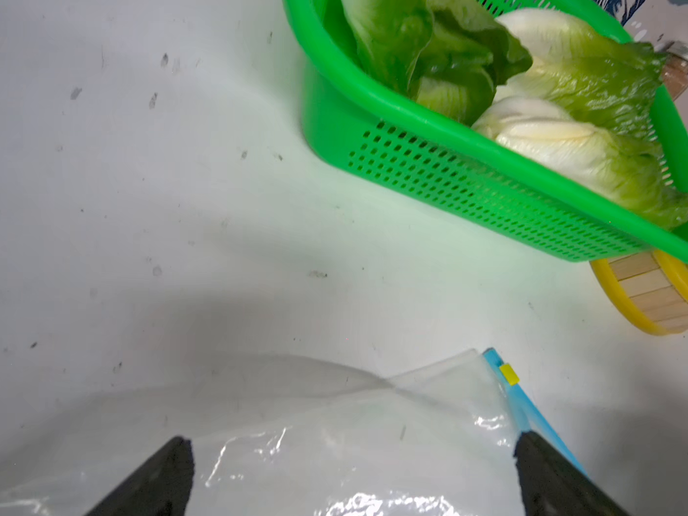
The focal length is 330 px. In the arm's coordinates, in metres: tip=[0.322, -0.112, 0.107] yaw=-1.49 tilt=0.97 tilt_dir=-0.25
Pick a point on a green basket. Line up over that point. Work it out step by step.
Green basket: pixel (370, 132)
Going straight down, the gripper lands at: (274, 436)
Error right in the image ~ 0.030 m
Error up in the image ~ 0.155 m
Image right, in the arm's axes = (cos(yaw), sin(yaw)) = (cos(-1.49), sin(-1.49)) = (0.081, -0.997)
Image up, in the arm's axes = (-sin(yaw), cos(yaw)) = (0.997, 0.081)
Move = error right * image right + error up * image up = 0.030 * (0.081, -0.997) + 0.155 * (0.997, 0.081) = (0.157, -0.017) m
Goal = tip + move = (0.322, -0.112) + (0.157, -0.017) = (0.479, -0.129) m
Distance to move = sqrt(0.157**2 + (-0.017)**2) = 0.158 m
Lined up to begin with (within 0.02 m)? 0.158 >= 0.02, so no
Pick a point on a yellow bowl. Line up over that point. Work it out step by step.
Yellow bowl: pixel (654, 291)
Going straight down, the gripper lands at: (274, 436)
Error right in the image ~ 0.343 m
Error up in the image ~ 0.111 m
Image right, in the arm's axes = (cos(yaw), sin(yaw)) = (cos(-1.49), sin(-1.49)) = (0.081, -0.997)
Image up, in the arm's axes = (-sin(yaw), cos(yaw)) = (0.997, 0.081)
Move = error right * image right + error up * image up = 0.343 * (0.081, -0.997) + 0.111 * (0.997, 0.081) = (0.138, -0.333) m
Goal = tip + move = (0.322, -0.112) + (0.138, -0.333) = (0.460, -0.445) m
Distance to move = sqrt(0.138**2 + (-0.333)**2) = 0.360 m
Lined up to begin with (within 0.02 m)? 0.360 >= 0.02, so no
